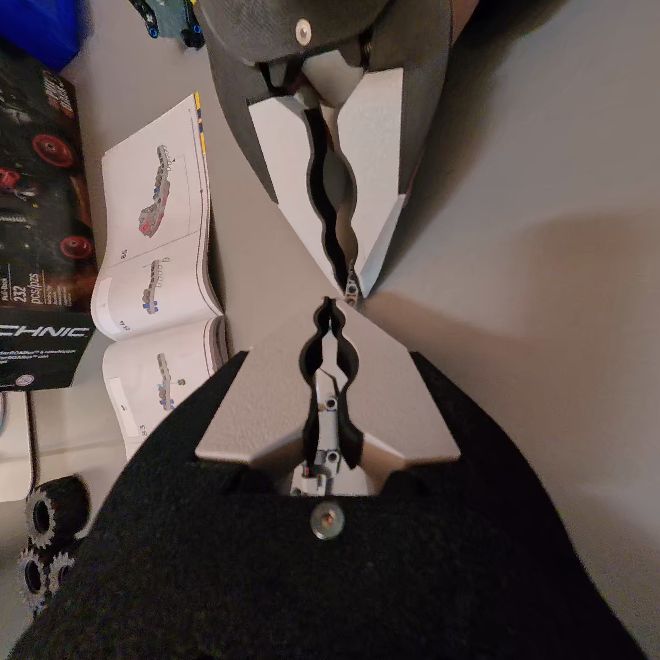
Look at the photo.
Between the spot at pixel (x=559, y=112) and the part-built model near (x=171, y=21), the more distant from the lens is the part-built model near (x=171, y=21).
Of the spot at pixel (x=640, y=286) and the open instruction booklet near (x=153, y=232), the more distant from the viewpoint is the open instruction booklet near (x=153, y=232).
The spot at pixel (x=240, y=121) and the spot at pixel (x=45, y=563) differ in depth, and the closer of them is the spot at pixel (x=240, y=121).
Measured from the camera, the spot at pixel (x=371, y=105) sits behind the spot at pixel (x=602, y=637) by 6 cm.
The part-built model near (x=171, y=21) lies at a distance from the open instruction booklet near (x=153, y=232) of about 16 cm.
